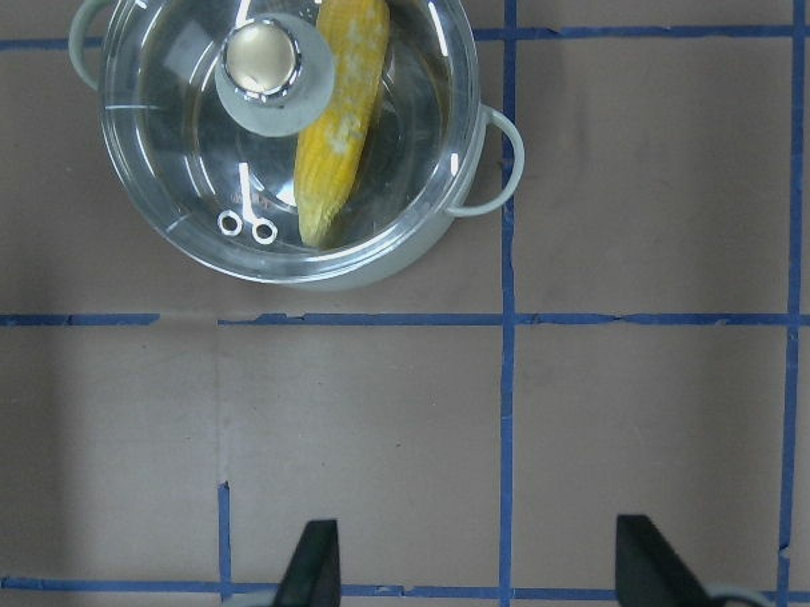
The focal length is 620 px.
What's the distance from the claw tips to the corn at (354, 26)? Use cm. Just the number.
37.9

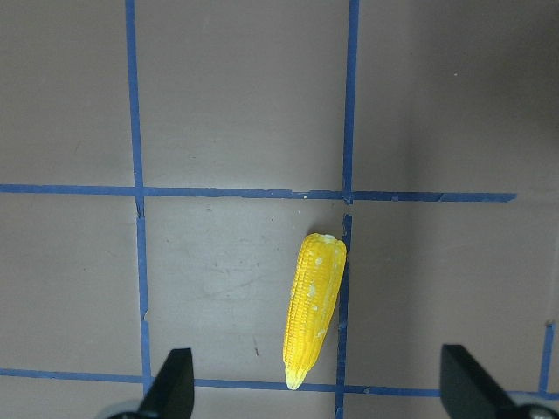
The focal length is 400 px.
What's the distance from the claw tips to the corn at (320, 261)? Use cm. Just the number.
26.9

